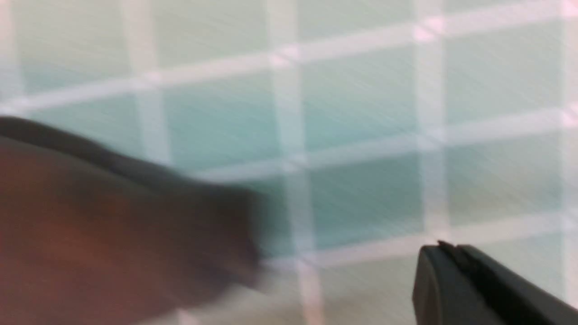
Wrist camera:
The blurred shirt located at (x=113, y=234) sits 14 cm from the camera.
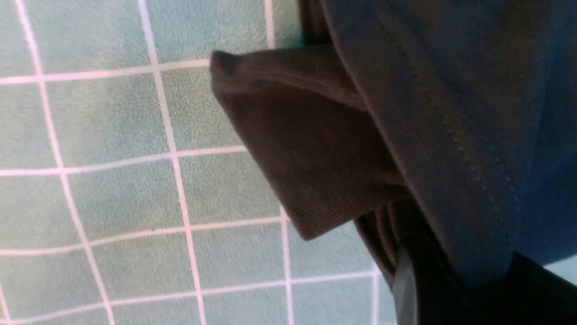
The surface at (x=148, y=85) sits 16 cm from the camera.
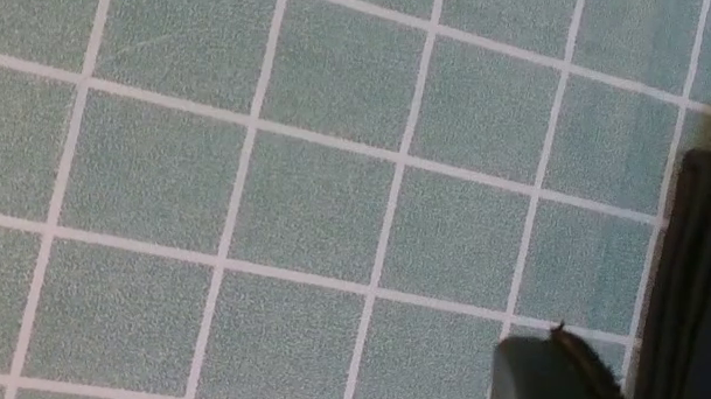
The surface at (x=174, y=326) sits 29 cm from the camera.
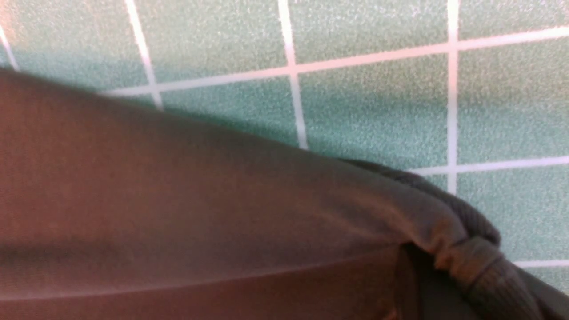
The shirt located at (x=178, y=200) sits 12 cm from the camera.
